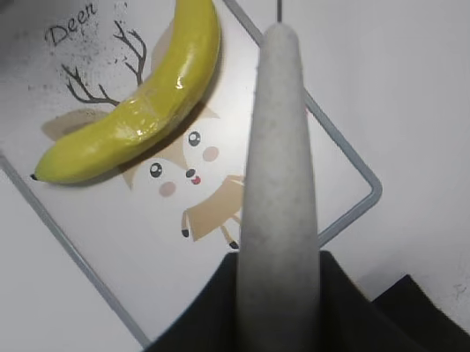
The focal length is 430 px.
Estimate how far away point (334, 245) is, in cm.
33.5
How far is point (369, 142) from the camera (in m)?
0.328
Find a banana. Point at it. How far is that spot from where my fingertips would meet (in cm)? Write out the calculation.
Where the fingertips would meet: pixel (279, 286), depth: about 12.1 cm
Banana: pixel (163, 101), depth: about 30.5 cm
Forward = object depth - fingertip depth = 30.5 - 12.1 = 18.4 cm
Right of the fingertips: about -8.3 cm
Down from the fingertips: about -9.2 cm
Total distance = sqrt(forward^2 + right^2 + down^2) = sqrt(18.4^2 + (-8.3)^2 + (-9.2)^2) = 22.2 cm
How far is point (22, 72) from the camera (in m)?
0.342
